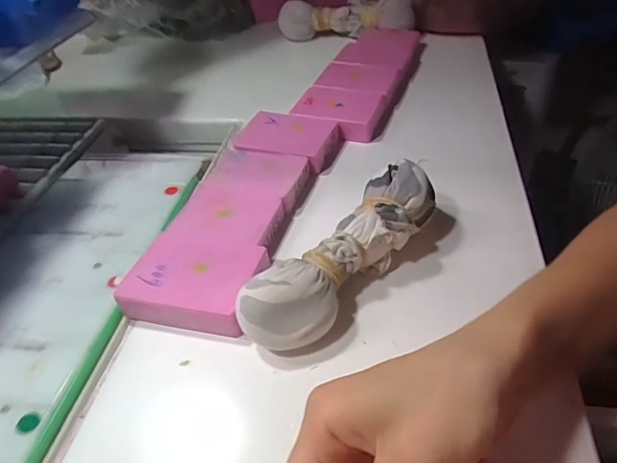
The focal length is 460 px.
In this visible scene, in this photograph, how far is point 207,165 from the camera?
1.339 feet

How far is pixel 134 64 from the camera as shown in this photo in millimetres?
601

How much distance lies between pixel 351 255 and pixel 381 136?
0.597 ft

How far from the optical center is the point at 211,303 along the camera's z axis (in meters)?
0.27

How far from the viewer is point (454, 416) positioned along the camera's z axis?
0.15 m

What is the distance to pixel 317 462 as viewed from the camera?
0.17 m

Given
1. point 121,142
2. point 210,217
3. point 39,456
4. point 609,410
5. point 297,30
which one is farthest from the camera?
point 297,30

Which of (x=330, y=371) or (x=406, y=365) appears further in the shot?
(x=330, y=371)

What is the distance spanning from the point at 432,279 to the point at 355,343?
2.75 inches

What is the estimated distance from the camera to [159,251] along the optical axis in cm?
30.3

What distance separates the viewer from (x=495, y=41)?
0.58 meters

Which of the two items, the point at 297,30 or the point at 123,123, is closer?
the point at 123,123

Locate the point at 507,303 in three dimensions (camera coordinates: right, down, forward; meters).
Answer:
(0.090, 0.033, 0.200)

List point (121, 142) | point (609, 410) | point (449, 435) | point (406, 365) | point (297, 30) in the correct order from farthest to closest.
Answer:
point (297, 30) > point (121, 142) > point (609, 410) > point (406, 365) > point (449, 435)

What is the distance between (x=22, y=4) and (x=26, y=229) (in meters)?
0.15

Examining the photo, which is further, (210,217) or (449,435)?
(210,217)

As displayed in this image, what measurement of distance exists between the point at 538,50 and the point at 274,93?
0.36 meters

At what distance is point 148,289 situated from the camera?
0.916ft

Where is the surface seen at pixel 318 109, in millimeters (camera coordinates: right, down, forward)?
(10, -112, 430)

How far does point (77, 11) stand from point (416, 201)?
12.94 inches

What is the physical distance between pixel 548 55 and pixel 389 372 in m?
0.60

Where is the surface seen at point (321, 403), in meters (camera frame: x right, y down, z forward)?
(0.005, 0.067, 0.175)

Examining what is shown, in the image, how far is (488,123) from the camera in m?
0.43
